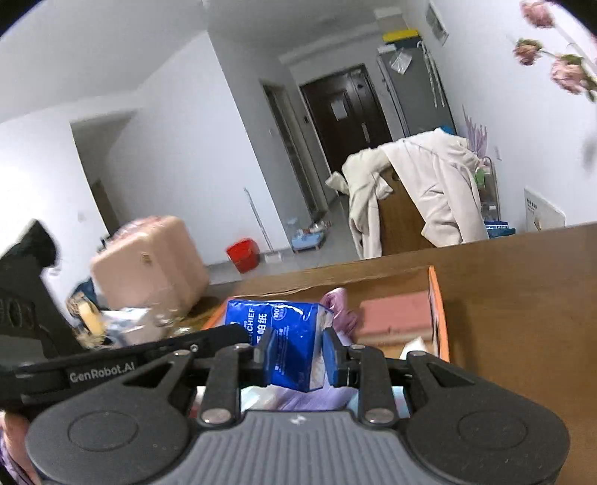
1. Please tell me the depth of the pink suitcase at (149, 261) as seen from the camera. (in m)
0.569 m.
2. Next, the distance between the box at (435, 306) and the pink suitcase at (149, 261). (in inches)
I get 22.6 in.
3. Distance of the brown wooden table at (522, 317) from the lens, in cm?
About 27.1 cm.
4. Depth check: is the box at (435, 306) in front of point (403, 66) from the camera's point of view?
yes
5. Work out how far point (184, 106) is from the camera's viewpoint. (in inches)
I'd estimate 98.7 in.
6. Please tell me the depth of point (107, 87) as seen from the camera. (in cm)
It's 211.9 cm away.
